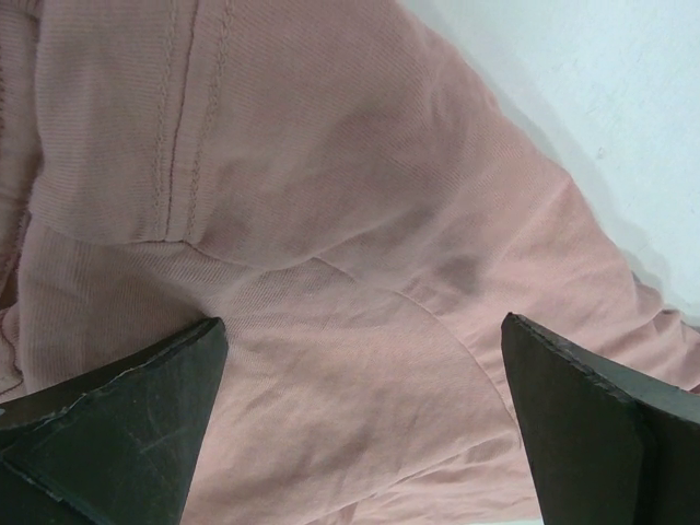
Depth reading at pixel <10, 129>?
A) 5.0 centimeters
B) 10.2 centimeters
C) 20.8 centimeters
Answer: B
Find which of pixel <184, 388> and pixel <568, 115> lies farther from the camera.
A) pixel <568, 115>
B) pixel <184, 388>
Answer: A
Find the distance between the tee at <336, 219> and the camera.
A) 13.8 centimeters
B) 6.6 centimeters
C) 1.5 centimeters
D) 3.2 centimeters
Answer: A
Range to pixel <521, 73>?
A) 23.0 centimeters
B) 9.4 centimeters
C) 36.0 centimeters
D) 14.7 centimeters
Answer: D
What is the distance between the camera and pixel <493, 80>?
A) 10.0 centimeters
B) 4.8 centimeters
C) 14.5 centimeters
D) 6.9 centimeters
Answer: C
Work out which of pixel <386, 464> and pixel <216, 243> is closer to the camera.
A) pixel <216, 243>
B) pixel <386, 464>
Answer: A
